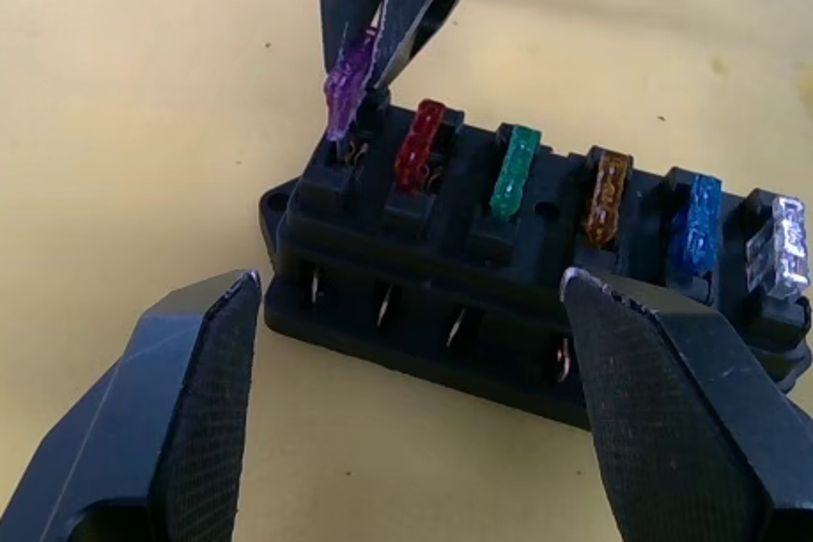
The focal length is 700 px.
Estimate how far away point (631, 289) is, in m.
0.085
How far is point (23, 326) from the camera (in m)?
0.134
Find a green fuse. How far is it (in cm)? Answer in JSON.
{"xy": [525, 140], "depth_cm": 12.1}
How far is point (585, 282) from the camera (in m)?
0.093
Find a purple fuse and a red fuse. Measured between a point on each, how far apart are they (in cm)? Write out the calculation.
Purple fuse: at (348, 78), depth ~ 11.7 cm
Red fuse: at (410, 167), depth ~ 12.0 cm
Gap in the image plane ~ 1.8 cm
Depth gap = 12.0 - 11.7 = 0.3 cm
Total distance = sqrt(gap in the image plane**2 + depth gap**2) = sqrt(1.8**2 + 0.3**2) = 1.8 cm
